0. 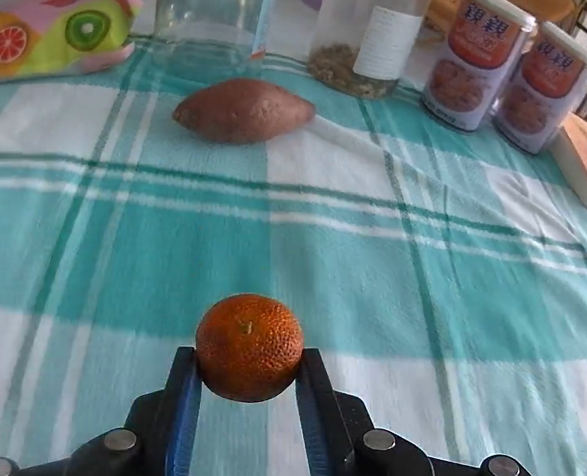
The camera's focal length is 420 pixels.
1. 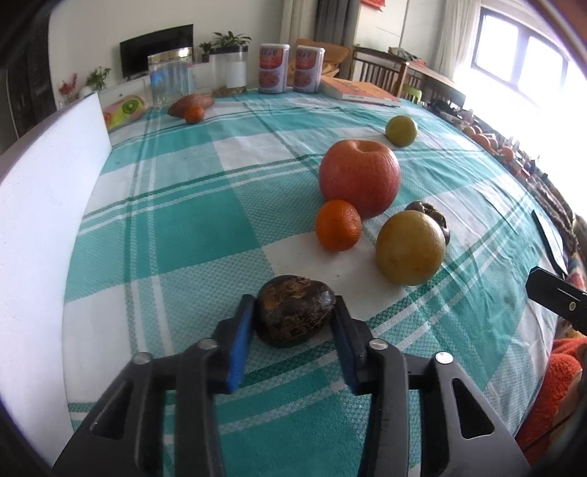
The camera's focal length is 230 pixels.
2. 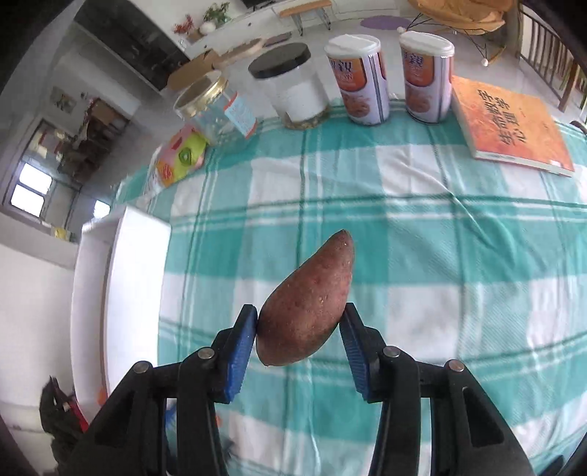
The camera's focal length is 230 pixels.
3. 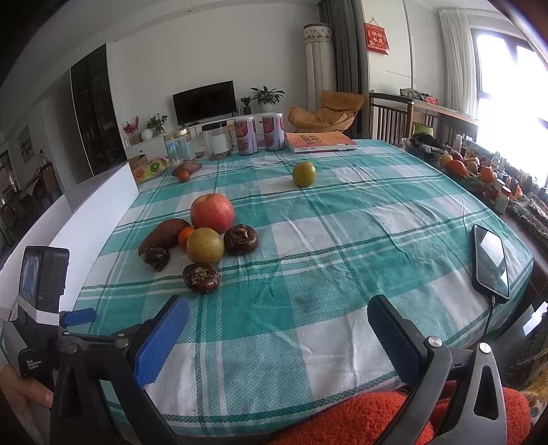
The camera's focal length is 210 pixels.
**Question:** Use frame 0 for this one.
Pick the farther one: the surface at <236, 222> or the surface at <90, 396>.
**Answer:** The surface at <236, 222>

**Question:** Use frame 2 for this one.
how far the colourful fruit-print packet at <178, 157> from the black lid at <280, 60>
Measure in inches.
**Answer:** 10.6 inches

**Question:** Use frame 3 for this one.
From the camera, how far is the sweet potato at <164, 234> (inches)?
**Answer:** 11.0 inches

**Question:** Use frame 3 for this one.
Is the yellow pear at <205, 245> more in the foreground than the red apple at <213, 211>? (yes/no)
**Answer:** Yes

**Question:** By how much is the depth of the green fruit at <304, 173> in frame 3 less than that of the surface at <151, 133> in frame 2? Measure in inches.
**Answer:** 58.7 inches

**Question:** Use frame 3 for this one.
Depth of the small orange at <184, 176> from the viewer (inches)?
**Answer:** 19.5 inches

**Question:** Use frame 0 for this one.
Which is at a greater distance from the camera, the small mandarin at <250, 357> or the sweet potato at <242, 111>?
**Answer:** The sweet potato

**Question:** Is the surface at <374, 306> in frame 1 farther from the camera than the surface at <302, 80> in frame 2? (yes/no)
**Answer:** No

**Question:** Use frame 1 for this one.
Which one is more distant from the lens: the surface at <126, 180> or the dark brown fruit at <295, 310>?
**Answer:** The surface at <126, 180>

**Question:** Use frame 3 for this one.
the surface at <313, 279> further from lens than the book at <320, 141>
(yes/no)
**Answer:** No

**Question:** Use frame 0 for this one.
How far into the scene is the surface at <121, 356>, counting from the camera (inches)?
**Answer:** 5.7 inches

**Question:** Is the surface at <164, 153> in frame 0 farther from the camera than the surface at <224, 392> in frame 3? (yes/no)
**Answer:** Yes

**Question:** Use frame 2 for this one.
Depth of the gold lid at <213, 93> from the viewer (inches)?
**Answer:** 9.3 inches

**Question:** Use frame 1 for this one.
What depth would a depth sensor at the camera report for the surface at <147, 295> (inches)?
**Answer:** 4.7 inches

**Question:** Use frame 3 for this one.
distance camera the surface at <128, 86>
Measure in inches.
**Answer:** 73.5 inches

